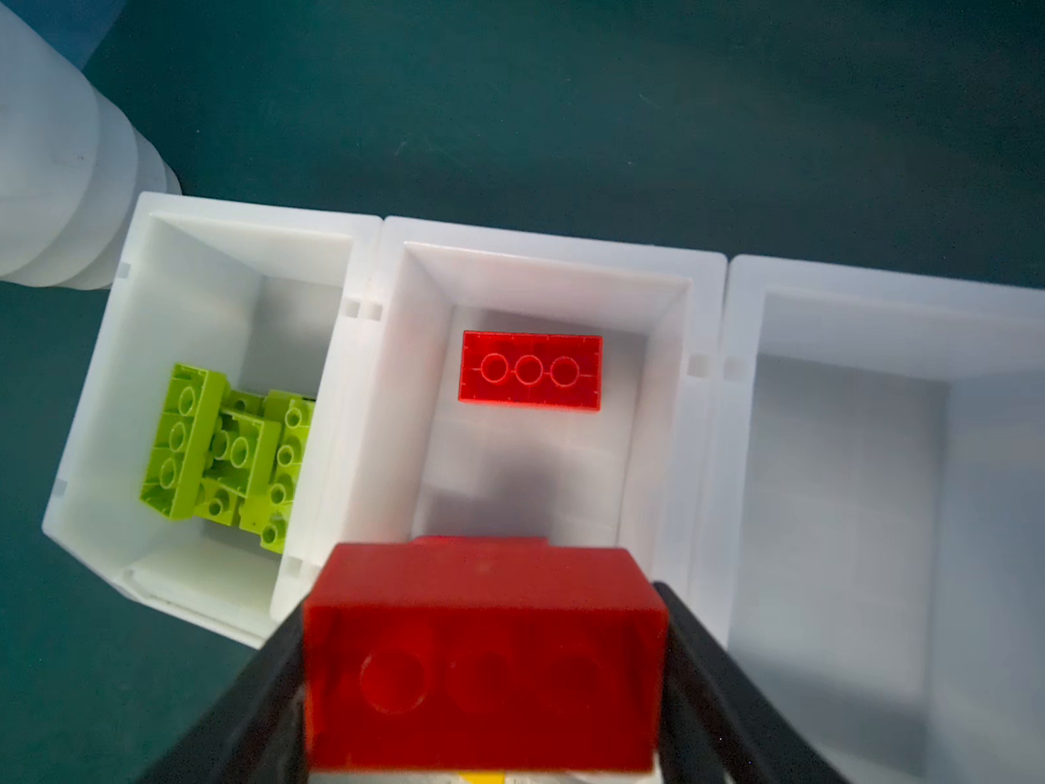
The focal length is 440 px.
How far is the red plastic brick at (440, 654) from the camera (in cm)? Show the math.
Actual span: about 6.0 cm
Opposite edges: (305, 653), (663, 656)
Apparent span = sqrt((663 - 305)^2 + (656 - 653)^2) = 358 px
Distance = focal length * actual span / apparent span = 440 * 6.0 / 358 = 7.4 cm
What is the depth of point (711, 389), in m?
0.137
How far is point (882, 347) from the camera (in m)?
0.166
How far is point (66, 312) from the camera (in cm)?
30.2
